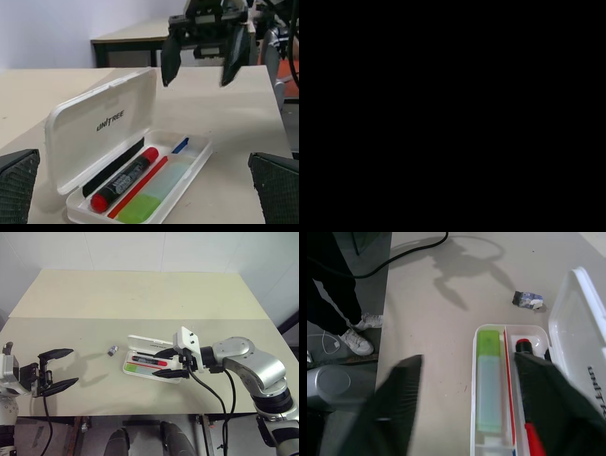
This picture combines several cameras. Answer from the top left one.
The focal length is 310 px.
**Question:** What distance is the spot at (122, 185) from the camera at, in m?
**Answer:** about 0.289 m

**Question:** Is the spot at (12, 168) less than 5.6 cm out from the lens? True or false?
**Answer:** false

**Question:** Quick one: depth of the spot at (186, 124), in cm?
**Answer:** about 46.0 cm

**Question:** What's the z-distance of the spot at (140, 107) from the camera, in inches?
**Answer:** about 14.3 in

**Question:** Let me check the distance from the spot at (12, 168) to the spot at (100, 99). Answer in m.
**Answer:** about 0.212 m

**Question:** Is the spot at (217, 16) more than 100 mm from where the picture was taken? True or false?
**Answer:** true

